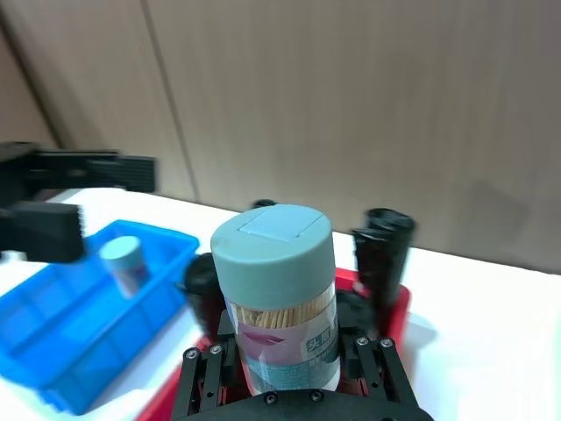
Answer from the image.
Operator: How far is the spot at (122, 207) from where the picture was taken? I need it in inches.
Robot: 29.0in
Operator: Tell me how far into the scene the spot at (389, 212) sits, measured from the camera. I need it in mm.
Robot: 316mm
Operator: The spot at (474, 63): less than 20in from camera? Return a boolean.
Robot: True
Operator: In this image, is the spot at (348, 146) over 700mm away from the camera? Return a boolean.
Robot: False
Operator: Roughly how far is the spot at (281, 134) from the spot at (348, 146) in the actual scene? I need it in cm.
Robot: 10.6cm
